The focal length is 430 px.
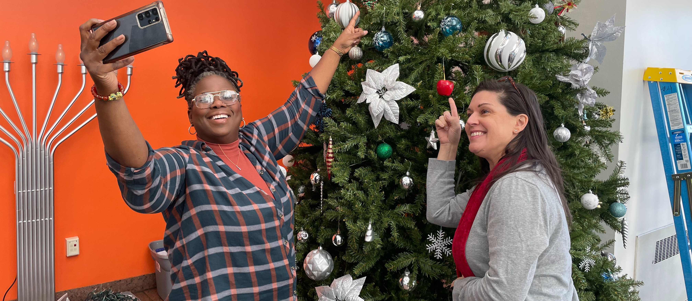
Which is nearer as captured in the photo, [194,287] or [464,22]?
[194,287]

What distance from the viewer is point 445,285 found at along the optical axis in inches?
59.9

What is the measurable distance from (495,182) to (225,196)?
0.70m

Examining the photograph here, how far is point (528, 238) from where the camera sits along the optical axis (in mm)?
1006

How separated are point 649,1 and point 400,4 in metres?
1.69

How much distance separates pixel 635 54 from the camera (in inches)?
90.0

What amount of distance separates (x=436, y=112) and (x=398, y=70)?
0.19 m

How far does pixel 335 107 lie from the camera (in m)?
1.60

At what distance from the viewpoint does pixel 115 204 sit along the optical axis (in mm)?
3037

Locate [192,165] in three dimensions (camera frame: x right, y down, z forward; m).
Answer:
(-0.38, 0.04, 1.08)

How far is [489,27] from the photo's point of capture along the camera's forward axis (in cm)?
152

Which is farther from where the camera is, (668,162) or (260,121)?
(668,162)

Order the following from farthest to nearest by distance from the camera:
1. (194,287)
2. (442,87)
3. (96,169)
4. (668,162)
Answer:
(96,169) > (668,162) > (442,87) > (194,287)

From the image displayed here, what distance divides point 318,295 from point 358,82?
0.81 meters

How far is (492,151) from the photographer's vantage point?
1.25 m

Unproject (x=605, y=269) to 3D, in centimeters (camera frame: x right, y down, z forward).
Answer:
(101, 46, 167)

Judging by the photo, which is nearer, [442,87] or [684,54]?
[442,87]

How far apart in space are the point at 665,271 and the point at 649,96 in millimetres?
1162

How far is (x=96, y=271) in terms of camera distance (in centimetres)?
301

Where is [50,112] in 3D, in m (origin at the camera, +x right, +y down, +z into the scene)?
(-1.85, -0.24, 2.69)

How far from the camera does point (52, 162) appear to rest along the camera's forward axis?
8.91ft

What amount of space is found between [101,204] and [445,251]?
2.54 m

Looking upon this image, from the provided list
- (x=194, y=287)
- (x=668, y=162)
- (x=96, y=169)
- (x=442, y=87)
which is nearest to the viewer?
(x=194, y=287)
